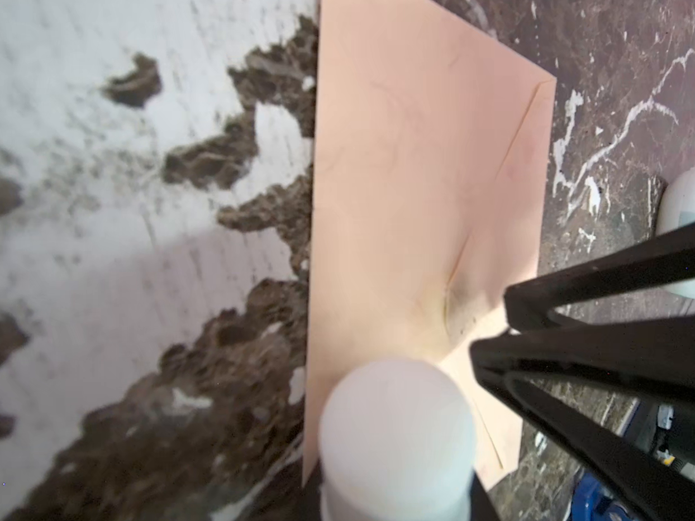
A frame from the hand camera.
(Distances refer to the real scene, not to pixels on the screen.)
The estimated distance from the spot at pixel (79, 368) to the spot at pixel (173, 467) is 26 mm.
The camera sees the spot at pixel (447, 31) at a depth of 106 mm.
The straight-line distance between the spot at pixel (447, 31) and the spot at pixel (329, 189) is 60 mm.
The image puts the spot at pixel (674, 326) at a depth of 65 mm.
The spot at pixel (329, 189) has a depth from the camera of 89 mm.
